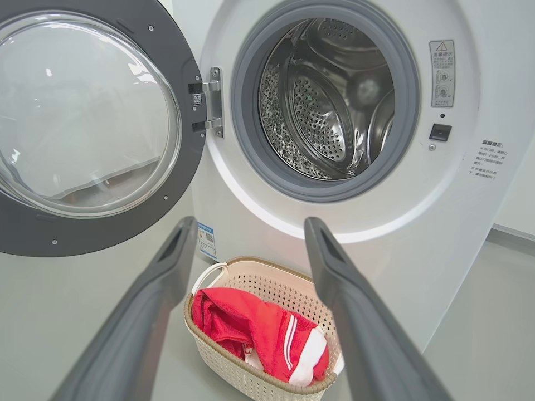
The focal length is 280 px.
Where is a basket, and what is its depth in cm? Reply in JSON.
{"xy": [251, 274], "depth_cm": 59.5}
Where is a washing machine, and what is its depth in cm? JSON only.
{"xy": [340, 110], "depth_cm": 73.4}
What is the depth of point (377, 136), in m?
0.690
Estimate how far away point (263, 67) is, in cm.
51.1
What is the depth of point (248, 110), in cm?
52.9
